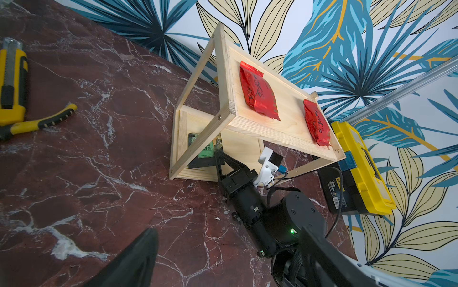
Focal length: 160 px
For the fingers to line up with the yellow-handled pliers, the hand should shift 28.1 centimetres left.
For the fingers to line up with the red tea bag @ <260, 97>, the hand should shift 4.7 centimetres right.
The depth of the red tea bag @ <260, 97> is 23.9 centimetres.
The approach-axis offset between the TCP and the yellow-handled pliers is 19.9 centimetres.
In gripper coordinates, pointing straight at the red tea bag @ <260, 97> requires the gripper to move up.
